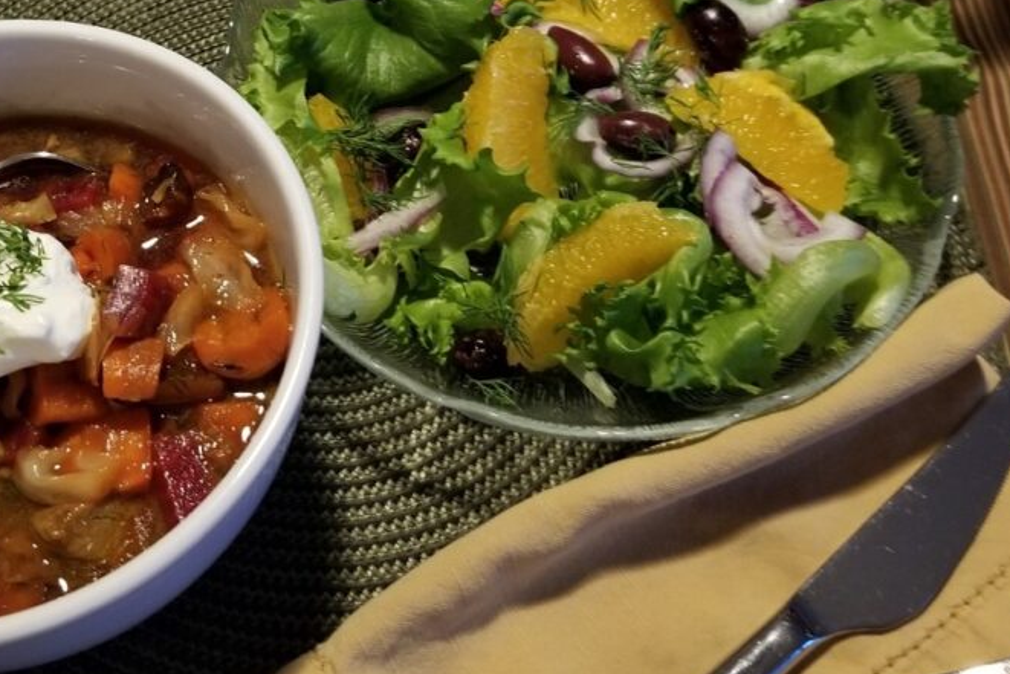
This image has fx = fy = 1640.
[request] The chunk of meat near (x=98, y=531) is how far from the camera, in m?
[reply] Maybe 0.338m.
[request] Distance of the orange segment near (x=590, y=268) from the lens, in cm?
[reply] It's 40.6cm away.
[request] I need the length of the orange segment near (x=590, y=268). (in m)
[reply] around 0.052m
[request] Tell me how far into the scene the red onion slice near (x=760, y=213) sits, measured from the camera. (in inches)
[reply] I'd say 17.0in.
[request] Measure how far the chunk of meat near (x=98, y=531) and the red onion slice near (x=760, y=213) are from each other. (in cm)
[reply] About 19.6cm apart.
